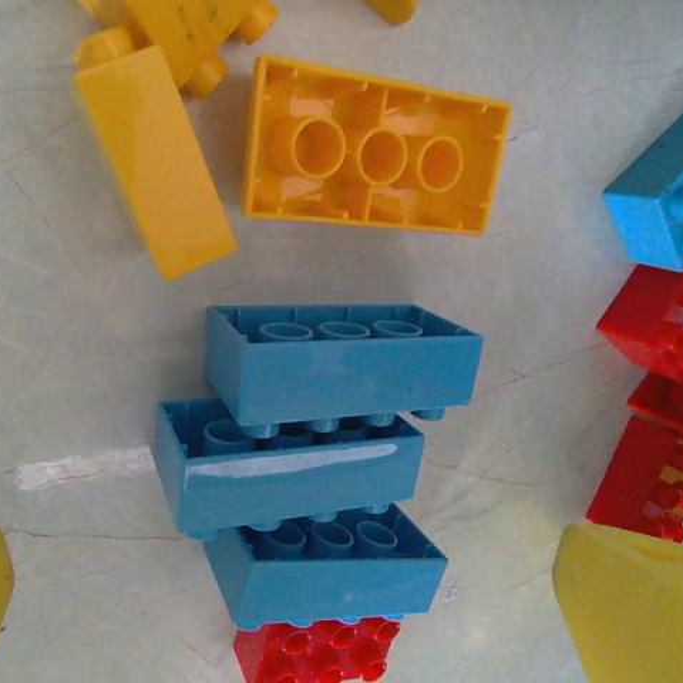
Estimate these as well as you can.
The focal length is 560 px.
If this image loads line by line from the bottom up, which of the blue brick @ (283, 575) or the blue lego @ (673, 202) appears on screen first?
the blue brick
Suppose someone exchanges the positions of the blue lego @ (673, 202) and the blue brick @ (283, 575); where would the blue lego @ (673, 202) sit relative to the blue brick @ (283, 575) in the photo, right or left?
left
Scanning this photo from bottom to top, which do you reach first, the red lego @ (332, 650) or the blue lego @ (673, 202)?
the red lego
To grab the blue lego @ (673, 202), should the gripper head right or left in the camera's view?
right
